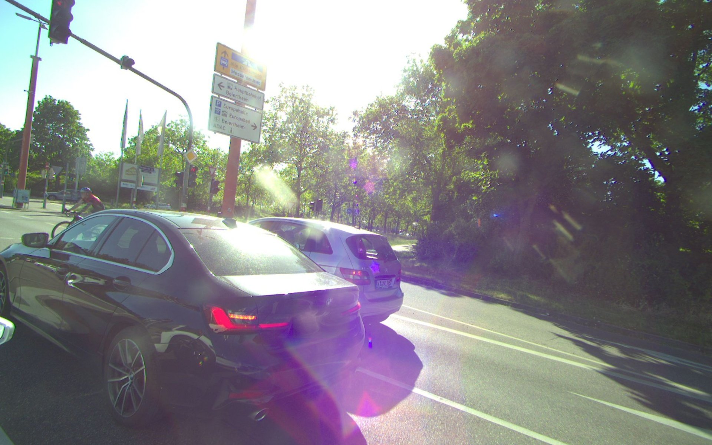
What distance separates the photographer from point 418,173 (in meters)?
29.9

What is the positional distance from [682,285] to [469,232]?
693 cm

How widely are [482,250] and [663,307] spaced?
660 cm

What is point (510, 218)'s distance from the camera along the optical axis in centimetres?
1606

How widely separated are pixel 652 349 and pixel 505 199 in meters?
6.67

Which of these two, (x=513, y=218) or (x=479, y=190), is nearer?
(x=479, y=190)

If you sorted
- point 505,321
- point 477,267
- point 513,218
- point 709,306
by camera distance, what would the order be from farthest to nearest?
point 513,218 > point 477,267 > point 709,306 > point 505,321

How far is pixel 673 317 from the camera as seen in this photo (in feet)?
32.6

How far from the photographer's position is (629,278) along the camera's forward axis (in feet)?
36.2

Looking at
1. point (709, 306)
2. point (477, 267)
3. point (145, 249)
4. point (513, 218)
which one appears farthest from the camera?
point (513, 218)

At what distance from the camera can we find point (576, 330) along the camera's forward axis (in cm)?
845

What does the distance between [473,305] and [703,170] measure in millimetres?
6480

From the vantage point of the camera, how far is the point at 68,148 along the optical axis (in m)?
54.2

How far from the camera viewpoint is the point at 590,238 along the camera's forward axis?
12800mm

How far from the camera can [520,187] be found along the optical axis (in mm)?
13211

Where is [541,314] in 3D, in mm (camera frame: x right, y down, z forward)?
(5017, 2159, 10008)

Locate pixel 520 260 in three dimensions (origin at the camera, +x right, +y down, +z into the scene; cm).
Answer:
(613, 101, 1381)

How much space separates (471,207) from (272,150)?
20.7 meters

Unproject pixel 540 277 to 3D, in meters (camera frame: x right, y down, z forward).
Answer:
(6.60, 1.57, 13.25)

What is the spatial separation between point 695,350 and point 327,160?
30.0 m

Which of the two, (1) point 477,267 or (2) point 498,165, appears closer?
(2) point 498,165

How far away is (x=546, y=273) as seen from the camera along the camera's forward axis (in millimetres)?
12865

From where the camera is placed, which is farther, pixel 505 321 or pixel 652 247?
pixel 652 247
